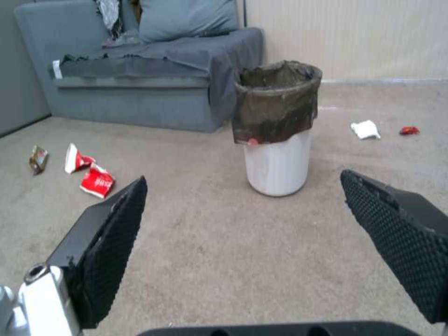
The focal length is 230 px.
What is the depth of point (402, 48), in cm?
134.5
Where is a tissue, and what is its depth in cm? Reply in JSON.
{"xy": [365, 129], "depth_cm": 93.0}
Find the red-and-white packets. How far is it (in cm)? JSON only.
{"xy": [96, 180], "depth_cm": 83.8}
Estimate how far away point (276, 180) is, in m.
0.669
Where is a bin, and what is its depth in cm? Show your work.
Pixel: (278, 161)
Edge pixels: (232, 122), (311, 131)
Span in the image = sqrt((311 - 232)^2 + (131 - 122)^2) = 80 px
True span ≈ 22.1 cm
Depth = focal length * true span / span in the image = 230 * 22.1 / 80 = 63.5 cm
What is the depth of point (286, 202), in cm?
67.6
